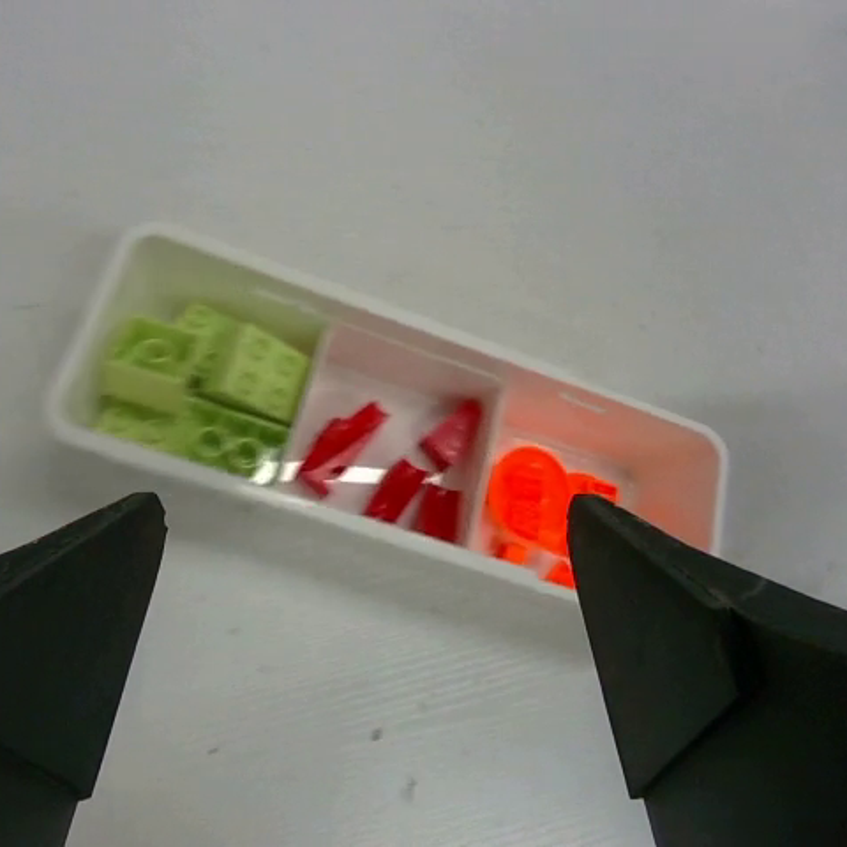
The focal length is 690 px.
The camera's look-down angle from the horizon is 65 degrees.
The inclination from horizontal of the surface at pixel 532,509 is 6 degrees.
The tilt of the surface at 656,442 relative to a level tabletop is 85 degrees.
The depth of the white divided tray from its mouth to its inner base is 57 mm.
